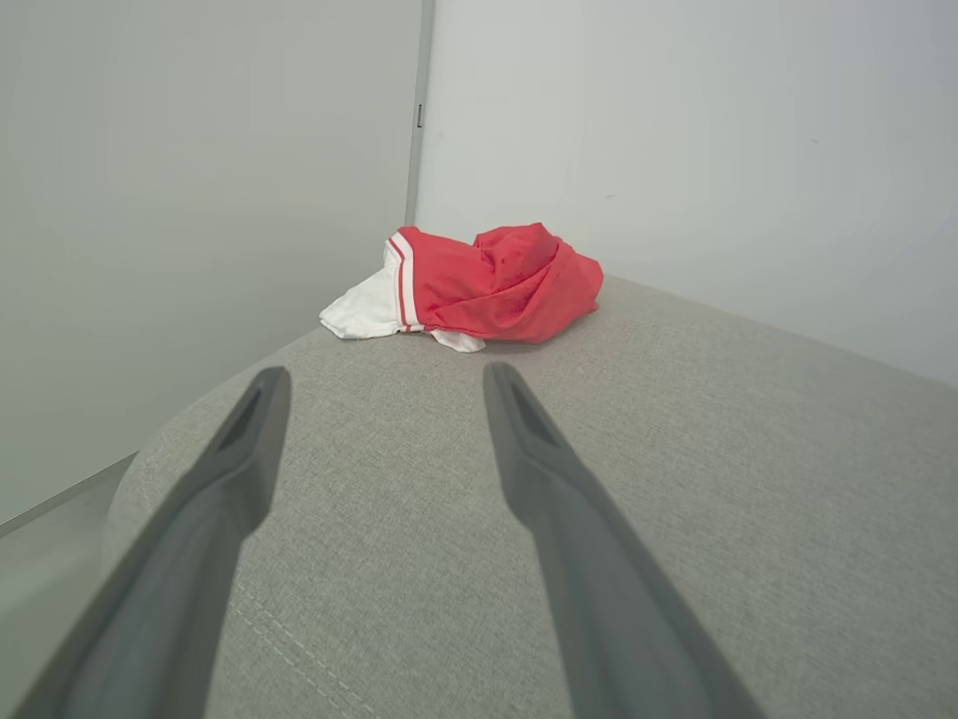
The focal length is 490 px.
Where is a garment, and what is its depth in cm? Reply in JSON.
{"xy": [503, 288], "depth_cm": 36.3}
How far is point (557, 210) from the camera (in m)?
0.771
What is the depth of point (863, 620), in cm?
21.1
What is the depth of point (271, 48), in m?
0.561
